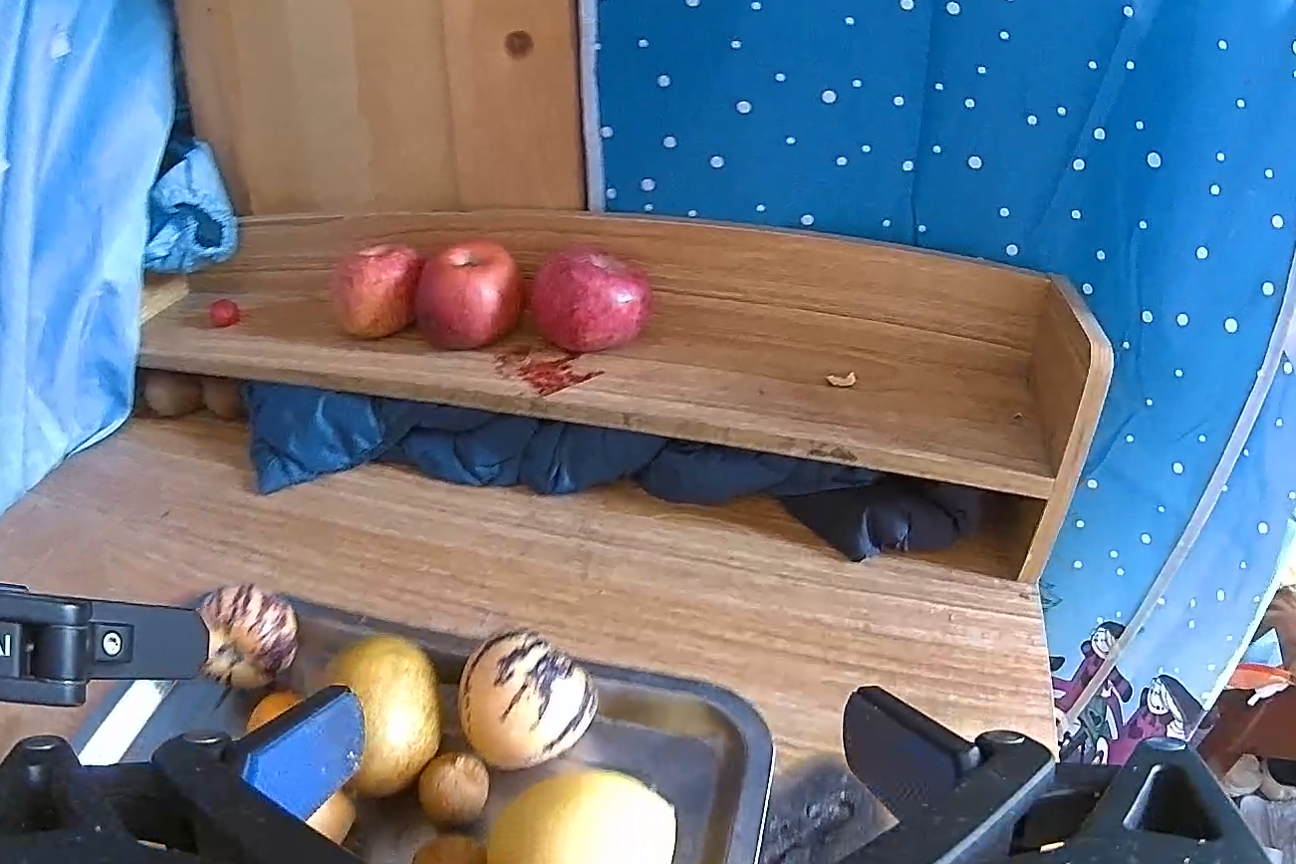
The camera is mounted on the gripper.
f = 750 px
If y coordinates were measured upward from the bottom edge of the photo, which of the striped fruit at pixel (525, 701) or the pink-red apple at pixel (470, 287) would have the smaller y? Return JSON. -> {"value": "the striped fruit"}
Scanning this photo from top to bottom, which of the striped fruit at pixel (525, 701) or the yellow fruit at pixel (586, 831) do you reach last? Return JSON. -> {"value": "the yellow fruit"}
